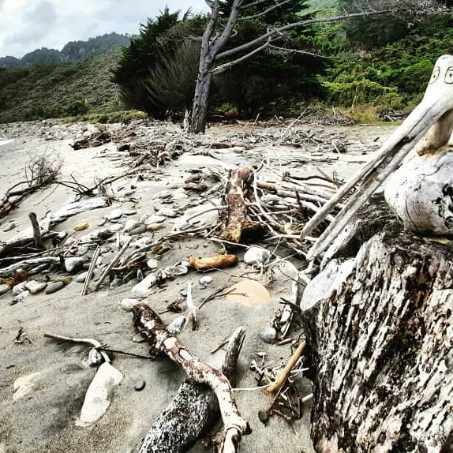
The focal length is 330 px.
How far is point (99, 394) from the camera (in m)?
1.706
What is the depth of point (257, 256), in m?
2.705
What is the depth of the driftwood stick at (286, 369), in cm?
155.6
